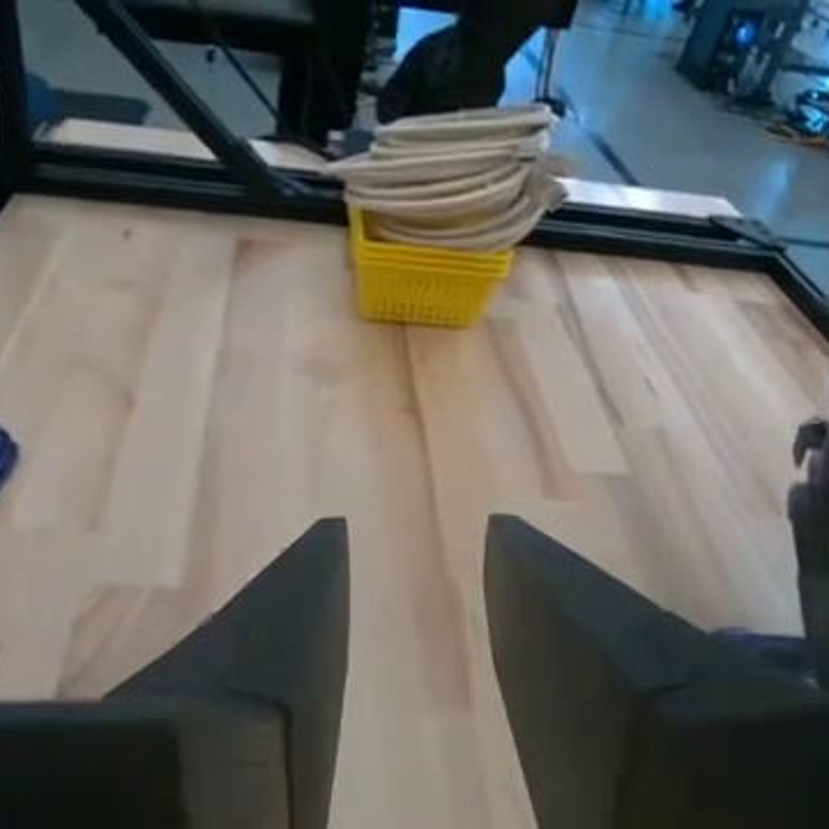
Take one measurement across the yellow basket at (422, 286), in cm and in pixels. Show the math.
Physical size ~ 10.5 cm
Edges: (355, 262), (489, 297)
Size in the image = sqrt((489 - 355)**2 + (297 - 262)**2) = 138 px
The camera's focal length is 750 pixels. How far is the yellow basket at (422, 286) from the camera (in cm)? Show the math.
Depth = focal length * physical size / size in the image = 750 * 10.5 / 138 = 57.1 cm
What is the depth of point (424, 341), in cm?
57.2
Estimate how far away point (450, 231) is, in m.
0.529
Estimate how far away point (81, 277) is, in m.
0.574
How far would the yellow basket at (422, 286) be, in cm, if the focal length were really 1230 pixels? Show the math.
Depth = focal length * physical size / size in the image = 1230 * 10.5 / 138 = 93.6 cm
